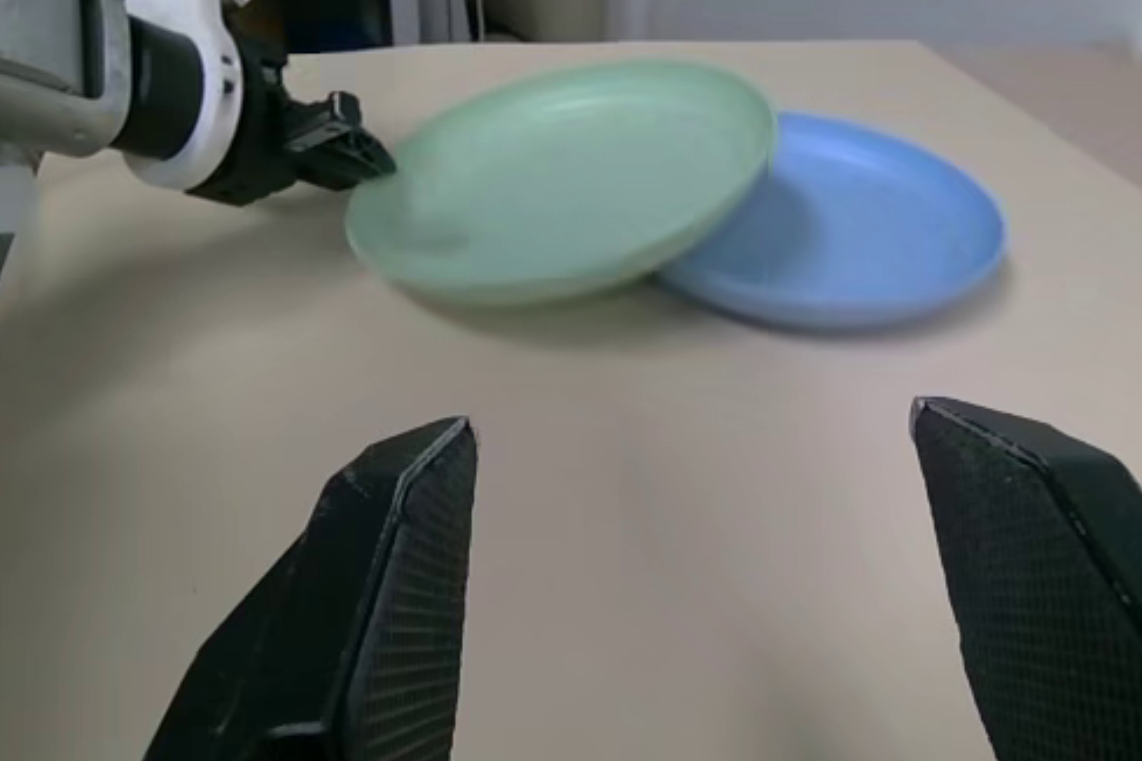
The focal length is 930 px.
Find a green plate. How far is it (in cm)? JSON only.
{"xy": [554, 190], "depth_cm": 45.0}
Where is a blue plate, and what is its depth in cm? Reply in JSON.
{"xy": [860, 232], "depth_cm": 43.9}
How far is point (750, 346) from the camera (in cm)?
37.0
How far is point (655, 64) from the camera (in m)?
0.485
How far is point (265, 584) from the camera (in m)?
0.068
